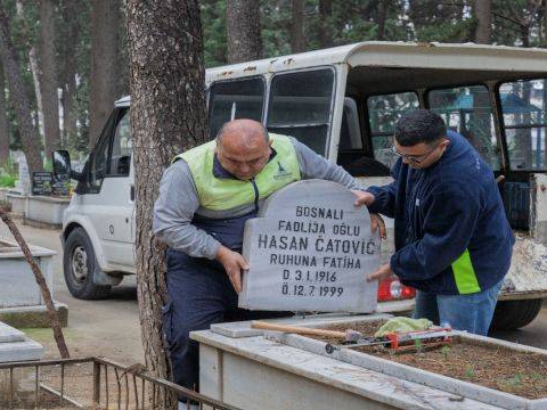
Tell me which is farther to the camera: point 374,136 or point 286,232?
point 374,136

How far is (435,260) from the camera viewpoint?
464 centimetres

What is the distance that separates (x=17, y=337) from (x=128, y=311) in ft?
15.2

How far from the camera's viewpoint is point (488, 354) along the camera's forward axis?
4119 mm

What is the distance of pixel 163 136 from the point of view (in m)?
5.58

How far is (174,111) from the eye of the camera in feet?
18.3

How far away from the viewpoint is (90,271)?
38.2 ft

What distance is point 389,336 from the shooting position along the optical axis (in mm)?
4145

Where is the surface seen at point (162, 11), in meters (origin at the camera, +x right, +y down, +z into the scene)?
(-0.58, -1.01, 5.54)

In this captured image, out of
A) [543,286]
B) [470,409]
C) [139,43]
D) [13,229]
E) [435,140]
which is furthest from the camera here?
[543,286]

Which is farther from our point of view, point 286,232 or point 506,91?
point 506,91

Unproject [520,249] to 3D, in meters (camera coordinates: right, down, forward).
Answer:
(2.02, 0.37, 8.60)

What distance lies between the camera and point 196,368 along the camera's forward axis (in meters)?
4.78

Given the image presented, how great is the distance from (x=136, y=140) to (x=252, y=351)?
1962 mm

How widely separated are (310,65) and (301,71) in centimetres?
15

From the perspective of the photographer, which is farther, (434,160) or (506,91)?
(506,91)

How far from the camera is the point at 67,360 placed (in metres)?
4.75

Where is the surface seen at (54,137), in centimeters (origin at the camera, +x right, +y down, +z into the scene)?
(-642, -198, 3101)

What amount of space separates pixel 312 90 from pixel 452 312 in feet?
11.6

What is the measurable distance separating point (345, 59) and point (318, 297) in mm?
3315

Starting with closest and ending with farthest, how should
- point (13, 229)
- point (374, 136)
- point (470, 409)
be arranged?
point (470, 409) < point (13, 229) < point (374, 136)

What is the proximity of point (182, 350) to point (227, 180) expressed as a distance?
2.59ft

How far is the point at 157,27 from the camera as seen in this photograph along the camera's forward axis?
18.1 feet
